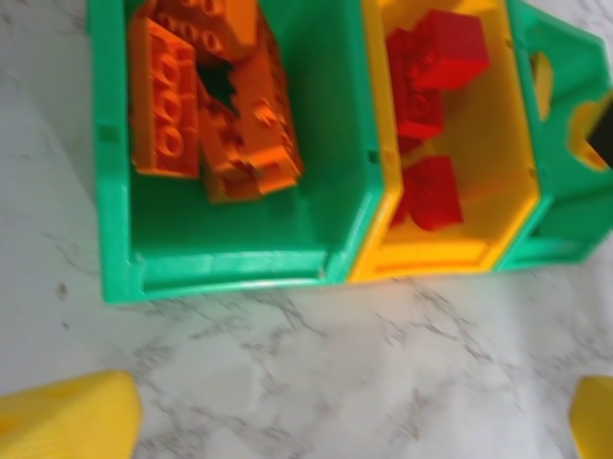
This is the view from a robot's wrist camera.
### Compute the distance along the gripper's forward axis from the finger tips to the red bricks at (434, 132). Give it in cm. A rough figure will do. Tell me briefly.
Close to 22 centimetres.

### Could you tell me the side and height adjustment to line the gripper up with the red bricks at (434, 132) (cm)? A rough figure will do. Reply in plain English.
5 centimetres to the right and 1 centimetre up in the end effector's frame.

